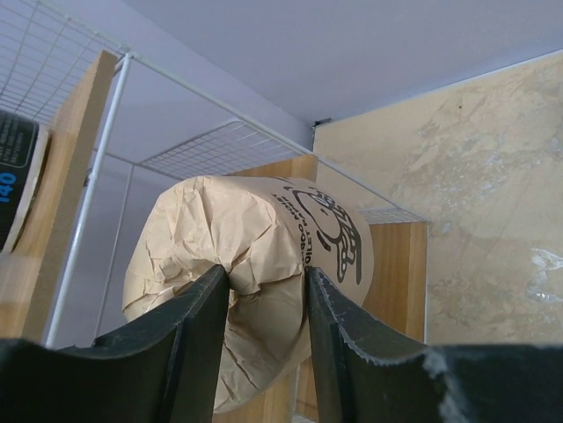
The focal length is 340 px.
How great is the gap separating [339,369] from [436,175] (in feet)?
1.504

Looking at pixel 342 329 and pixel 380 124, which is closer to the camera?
pixel 342 329

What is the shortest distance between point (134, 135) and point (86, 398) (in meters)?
0.448

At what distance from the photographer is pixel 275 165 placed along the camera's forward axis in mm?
310

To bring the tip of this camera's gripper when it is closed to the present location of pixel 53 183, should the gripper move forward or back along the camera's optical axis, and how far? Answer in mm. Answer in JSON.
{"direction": "forward", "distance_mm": 41}

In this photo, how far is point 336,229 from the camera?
0.561ft

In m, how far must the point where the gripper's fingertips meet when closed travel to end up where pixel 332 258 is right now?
0.031

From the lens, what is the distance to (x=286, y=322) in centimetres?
13.4

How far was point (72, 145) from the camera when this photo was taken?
175 millimetres

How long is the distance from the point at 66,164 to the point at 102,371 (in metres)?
0.165

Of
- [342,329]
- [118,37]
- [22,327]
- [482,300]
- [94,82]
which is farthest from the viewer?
[118,37]

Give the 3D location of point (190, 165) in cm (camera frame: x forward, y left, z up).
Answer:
(36.2, 10.2, 5.2)

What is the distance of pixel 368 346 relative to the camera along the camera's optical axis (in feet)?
0.216

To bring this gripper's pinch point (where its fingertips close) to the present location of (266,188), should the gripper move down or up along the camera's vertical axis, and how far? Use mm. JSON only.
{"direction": "up", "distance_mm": 36}

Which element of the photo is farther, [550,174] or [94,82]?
[550,174]

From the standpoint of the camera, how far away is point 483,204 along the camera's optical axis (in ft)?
1.369

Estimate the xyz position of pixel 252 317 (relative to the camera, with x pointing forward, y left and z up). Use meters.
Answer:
(0.135, 0.013, -0.041)

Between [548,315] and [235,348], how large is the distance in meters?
0.362

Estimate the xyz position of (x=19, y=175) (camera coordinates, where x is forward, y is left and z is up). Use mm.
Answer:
(216, 170, 24)

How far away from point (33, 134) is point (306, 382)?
467 mm

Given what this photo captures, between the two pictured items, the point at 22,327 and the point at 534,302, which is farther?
the point at 534,302

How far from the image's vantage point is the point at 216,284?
115 millimetres

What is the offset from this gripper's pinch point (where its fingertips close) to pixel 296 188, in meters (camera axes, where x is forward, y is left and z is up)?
(0.028, -0.013, 0.038)

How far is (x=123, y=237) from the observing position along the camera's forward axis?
40.0cm

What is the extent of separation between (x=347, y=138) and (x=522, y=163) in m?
0.275

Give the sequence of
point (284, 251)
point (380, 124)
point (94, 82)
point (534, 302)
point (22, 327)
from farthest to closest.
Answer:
point (380, 124), point (534, 302), point (94, 82), point (22, 327), point (284, 251)

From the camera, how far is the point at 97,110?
0.177 metres
